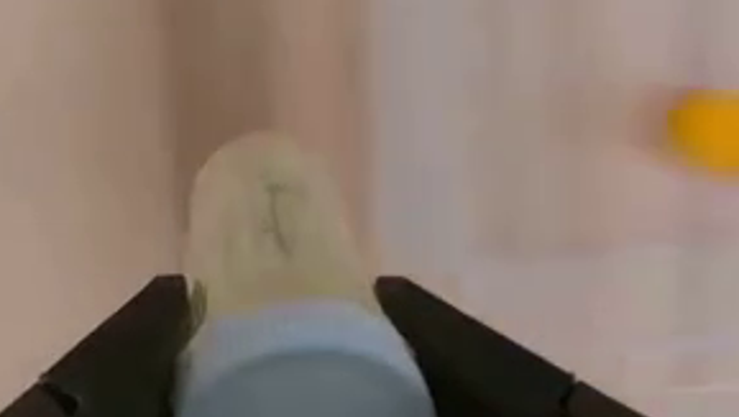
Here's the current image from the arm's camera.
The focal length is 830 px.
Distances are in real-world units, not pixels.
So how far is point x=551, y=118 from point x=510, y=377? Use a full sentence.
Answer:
The distance separating point x=551, y=118 and point x=510, y=377 is roughly 16.1 cm.
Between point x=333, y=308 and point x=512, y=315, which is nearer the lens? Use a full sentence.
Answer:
Comparing point x=512, y=315 with point x=333, y=308, the nearer to the camera is point x=333, y=308.
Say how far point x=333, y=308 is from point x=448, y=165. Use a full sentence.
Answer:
Measured point to point, point x=333, y=308 and point x=448, y=165 are 15.2 cm apart.
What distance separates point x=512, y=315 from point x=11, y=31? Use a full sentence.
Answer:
The direct distance between point x=512, y=315 and point x=11, y=31 works out to 15.4 cm.
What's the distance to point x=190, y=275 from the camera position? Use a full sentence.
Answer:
Point x=190, y=275 has a depth from the camera of 10.1 cm.
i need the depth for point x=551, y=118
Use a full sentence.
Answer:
From where the picture was taken, point x=551, y=118 is about 23.3 cm away.
